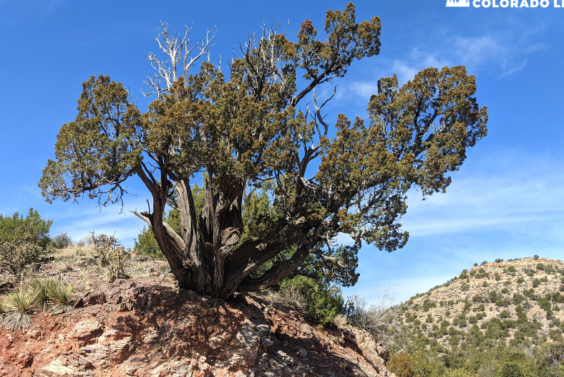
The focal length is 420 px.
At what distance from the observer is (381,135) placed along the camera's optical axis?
461 inches

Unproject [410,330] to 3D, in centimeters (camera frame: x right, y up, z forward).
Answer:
(1485, -1645, 4853)

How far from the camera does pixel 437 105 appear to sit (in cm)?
1220

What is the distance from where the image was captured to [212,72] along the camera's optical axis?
12.1m

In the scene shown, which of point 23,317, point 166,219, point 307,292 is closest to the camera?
point 23,317

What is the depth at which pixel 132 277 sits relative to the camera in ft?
42.0

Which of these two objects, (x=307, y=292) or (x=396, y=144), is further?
(x=307, y=292)

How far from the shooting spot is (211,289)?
443 inches

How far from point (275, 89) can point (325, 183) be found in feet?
10.2

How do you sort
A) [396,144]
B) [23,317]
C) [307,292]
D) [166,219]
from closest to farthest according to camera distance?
1. [23,317]
2. [396,144]
3. [307,292]
4. [166,219]

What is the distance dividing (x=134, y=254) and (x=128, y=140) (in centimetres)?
951

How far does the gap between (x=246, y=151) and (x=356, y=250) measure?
4218mm

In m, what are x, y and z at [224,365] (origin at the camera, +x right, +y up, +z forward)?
(-1.39, -4.26, 9.92)

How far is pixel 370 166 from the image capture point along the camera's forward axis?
10205 millimetres

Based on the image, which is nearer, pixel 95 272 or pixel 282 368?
pixel 282 368

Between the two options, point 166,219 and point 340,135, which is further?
point 166,219

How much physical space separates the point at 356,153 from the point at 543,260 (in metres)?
67.9

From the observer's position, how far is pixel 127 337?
31.1 feet

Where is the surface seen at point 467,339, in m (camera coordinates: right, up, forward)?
(20.08, -16.37, 45.73)

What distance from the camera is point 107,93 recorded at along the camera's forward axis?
10036 millimetres

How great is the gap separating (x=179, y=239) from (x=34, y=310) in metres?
3.82

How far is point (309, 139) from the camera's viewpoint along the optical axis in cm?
1081

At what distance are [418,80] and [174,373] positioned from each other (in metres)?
10.0
